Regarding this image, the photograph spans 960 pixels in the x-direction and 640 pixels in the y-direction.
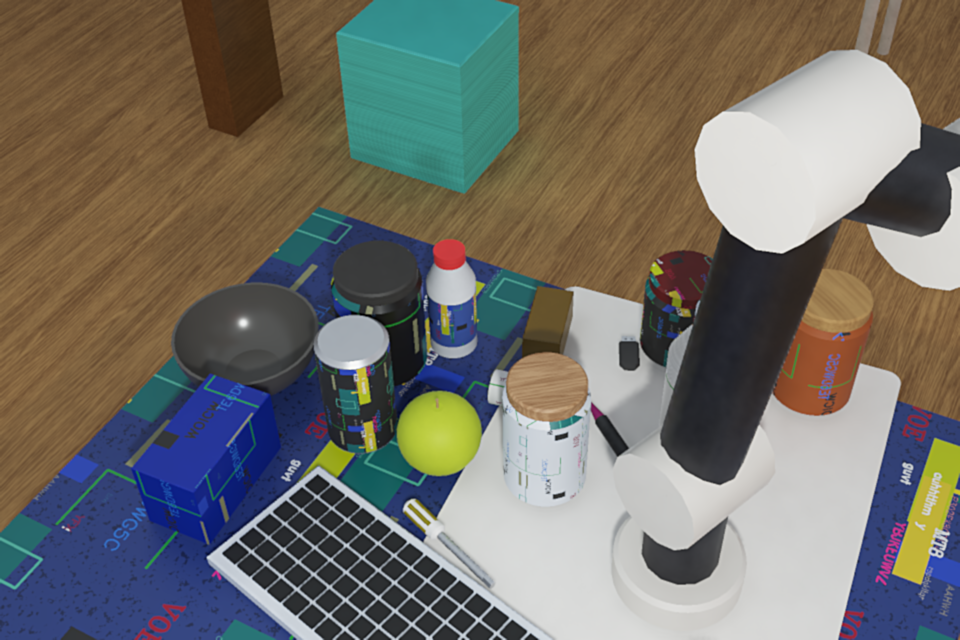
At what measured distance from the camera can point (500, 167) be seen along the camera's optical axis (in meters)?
2.67

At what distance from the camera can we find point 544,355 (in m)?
1.01

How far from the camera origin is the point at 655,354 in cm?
116.7

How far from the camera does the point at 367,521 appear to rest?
1031 mm

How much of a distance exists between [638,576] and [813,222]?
433mm

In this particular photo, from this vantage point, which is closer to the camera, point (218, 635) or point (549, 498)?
point (218, 635)

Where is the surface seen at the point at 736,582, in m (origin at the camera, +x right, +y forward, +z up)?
(0.206, 0.960, -0.211)

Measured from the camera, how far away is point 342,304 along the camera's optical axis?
1099mm

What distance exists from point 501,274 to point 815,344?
0.36 m

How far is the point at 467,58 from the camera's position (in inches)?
94.22

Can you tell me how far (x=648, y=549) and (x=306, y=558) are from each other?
28.6cm

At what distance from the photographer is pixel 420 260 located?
1.30 metres

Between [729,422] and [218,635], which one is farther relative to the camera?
[218,635]

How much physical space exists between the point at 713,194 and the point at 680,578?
0.40 metres

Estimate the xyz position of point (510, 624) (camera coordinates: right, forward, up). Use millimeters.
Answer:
(24, 956, -244)

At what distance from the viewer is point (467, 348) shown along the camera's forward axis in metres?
1.19

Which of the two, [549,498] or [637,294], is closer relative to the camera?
[549,498]
